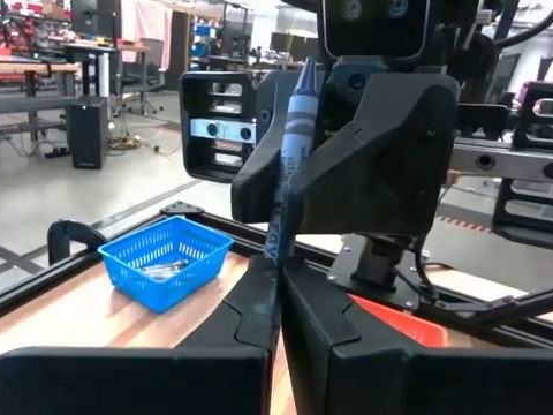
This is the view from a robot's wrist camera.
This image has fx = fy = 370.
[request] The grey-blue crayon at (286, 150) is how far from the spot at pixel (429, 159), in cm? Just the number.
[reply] 5.6
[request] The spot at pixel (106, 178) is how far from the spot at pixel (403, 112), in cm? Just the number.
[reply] 338.8
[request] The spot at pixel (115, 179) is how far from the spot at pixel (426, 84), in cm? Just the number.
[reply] 335.6
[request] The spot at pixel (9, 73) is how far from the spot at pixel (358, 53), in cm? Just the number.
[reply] 360.0
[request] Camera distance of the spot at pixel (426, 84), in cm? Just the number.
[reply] 12.9
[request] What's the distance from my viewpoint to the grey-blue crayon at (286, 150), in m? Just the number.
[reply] 0.109
